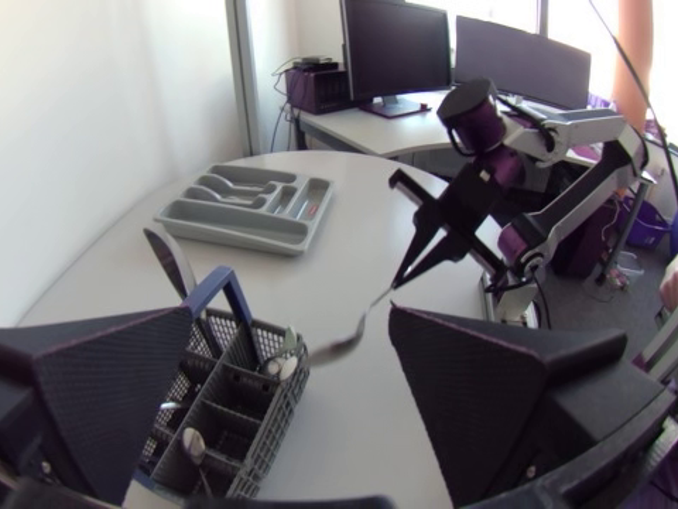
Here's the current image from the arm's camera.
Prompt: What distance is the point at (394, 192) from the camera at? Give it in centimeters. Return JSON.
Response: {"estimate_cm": 81.7}

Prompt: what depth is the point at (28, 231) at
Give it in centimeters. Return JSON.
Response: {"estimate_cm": 44.2}

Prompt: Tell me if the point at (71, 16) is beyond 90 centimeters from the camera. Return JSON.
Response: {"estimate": false}

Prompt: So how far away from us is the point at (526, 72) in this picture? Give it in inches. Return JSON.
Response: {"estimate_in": 52.9}

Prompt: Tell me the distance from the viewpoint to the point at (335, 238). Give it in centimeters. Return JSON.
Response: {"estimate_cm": 67.2}

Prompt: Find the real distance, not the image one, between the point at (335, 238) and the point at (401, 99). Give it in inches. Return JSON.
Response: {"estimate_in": 47.8}

